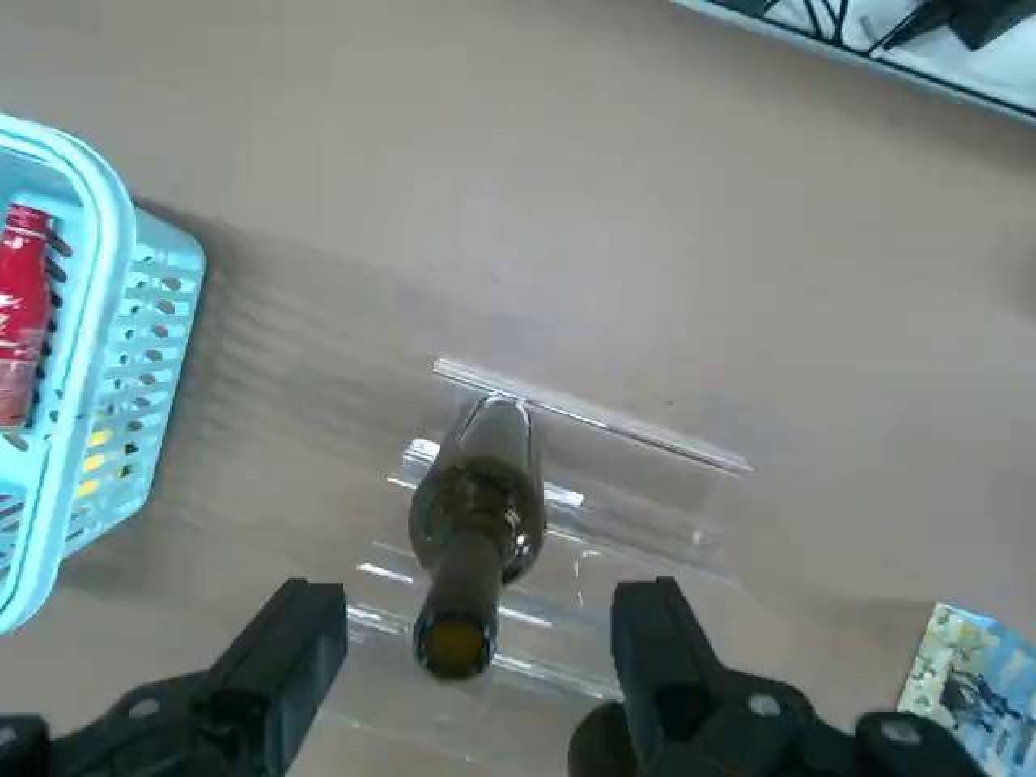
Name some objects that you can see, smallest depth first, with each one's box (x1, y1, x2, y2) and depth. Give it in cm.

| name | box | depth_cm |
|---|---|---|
| light blue plastic basket | [0, 115, 204, 633] | 42.6 |
| red bottle | [0, 206, 50, 431] | 49.6 |

